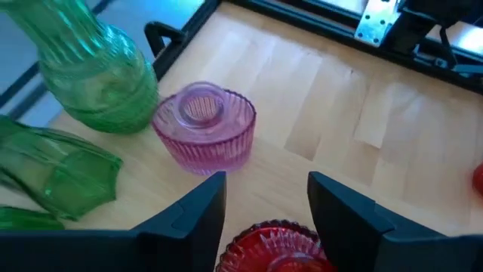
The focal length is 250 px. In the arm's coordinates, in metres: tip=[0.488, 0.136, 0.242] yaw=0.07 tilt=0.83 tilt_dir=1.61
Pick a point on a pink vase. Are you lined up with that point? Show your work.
Pink vase: pixel (205, 126)
Spot straight below the gripper: (251, 217)
Offset right in the picture ~ -0.031 m
Offset up in the picture ~ 0.037 m
Picture right, in the arm's axes = (cos(yaw), sin(yaw)) = (cos(0.07), sin(0.07)) = (0.998, 0.070)
Picture up, in the arm's axes = (-sin(yaw), cos(yaw)) = (-0.070, 0.998)
Move = offset right * picture right + offset up * picture up = -0.031 * (0.998, 0.070) + 0.037 * (-0.070, 0.998) = (-0.034, 0.035) m
New position = tip + move = (0.488, 0.136) + (-0.034, 0.035) = (0.454, 0.171) m
Distance to move = sqrt((-0.034)**2 + 0.035**2) = 0.049 m
Lined up (within 0.02 m)? 0.049 >= 0.02, so no
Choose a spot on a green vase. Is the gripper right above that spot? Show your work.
Green vase: pixel (95, 72)
Spot straight below the gripper: (251, 217)
Offset right in the picture ~ -0.101 m
Offset up in the picture ~ 0.071 m
Picture right, in the arm's axes = (cos(yaw), sin(yaw)) = (cos(0.07), sin(0.07)) = (0.998, 0.070)
Picture up, in the arm's axes = (-sin(yaw), cos(yaw)) = (-0.070, 0.998)
Move = offset right * picture right + offset up * picture up = -0.101 * (0.998, 0.070) + 0.071 * (-0.070, 0.998) = (-0.106, 0.064) m
New position = tip + move = (0.488, 0.136) + (-0.106, 0.064) = (0.382, 0.200) m
Distance to move = sqrt((-0.106)**2 + 0.064**2) = 0.124 m
Lined up (within 0.02 m)? 0.124 >= 0.02, so no
